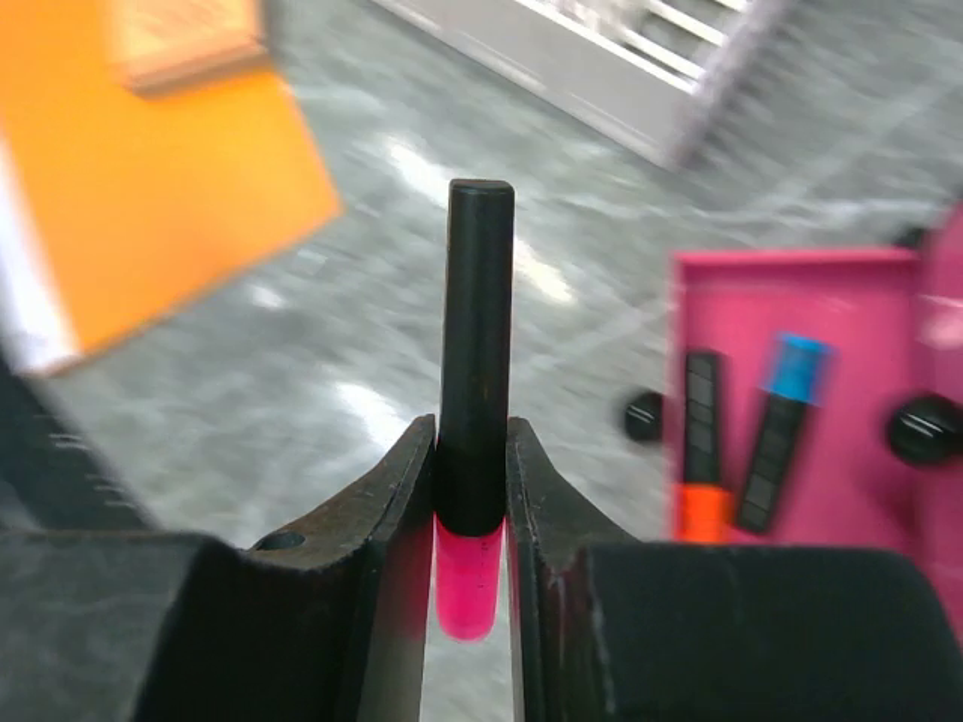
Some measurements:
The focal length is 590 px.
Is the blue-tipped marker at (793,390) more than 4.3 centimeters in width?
no
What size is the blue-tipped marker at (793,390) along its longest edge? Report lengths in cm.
10.3
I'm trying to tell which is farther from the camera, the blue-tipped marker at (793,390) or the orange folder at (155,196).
orange folder
